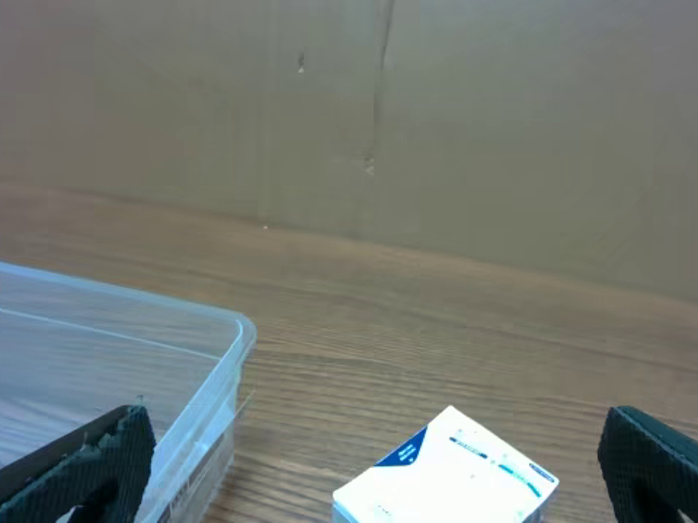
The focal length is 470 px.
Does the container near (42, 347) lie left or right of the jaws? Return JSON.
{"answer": "left"}
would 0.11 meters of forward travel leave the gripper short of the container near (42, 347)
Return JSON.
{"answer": true}
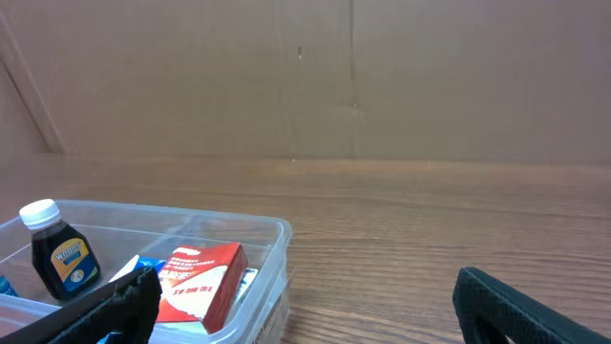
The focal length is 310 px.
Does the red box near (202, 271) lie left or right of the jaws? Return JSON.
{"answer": "left"}
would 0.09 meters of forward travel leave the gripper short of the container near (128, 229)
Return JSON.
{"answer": true}
